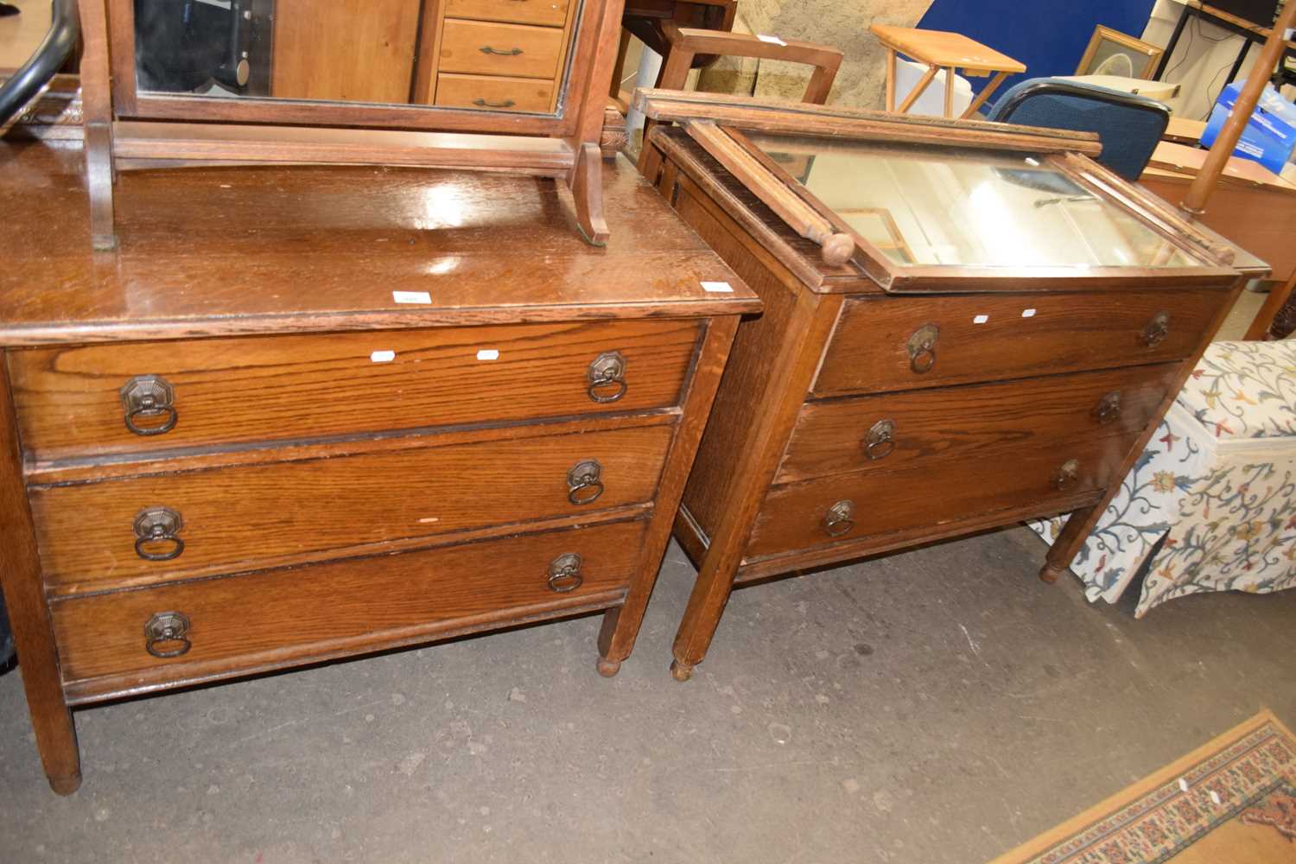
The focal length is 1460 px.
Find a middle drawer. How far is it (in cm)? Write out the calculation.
Position in the image: (331, 501)
Opposite edges: (41, 543), (663, 460)
Span in the image = sqrt((663 - 41)^2 + (543 - 460)^2) = 628 px
True span ≈ 79.2 cm
Depth = focal length * true span / span in the image = 1460 * 79.2 / 628 = 184.1 cm
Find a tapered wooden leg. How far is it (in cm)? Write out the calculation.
Position in the image: (669, 493)
Opposite edges: (606, 675), (728, 318)
Span in the image = sqrt((728 - 606)^2 + (675 - 318)^2) = 377 px
True span ≈ 53.8 cm
Depth = focal length * true span / span in the image = 1460 * 53.8 / 377 = 208.4 cm
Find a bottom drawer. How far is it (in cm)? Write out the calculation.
Position in the image: (337, 604)
Opposite edges: (62, 651), (638, 557)
Span in the image = sqrt((638 - 62)^2 + (651 - 557)^2) = 584 px
True span ≈ 78.6 cm
Depth = focal length * true span / span in the image = 1460 * 78.6 / 584 = 196.5 cm
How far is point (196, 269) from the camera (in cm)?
167.8
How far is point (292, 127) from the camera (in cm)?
184.0
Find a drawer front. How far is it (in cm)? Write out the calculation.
Position in the image: (339, 384)
Opposite edges: (18, 404), (692, 352)
Span in the image = sqrt((692 - 18)^2 + (404 - 352)^2) = 676 px
True span ≈ 80.6 cm
Depth = focal length * true span / span in the image = 1460 * 80.6 / 676 = 174.1 cm
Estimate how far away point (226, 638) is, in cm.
193.1
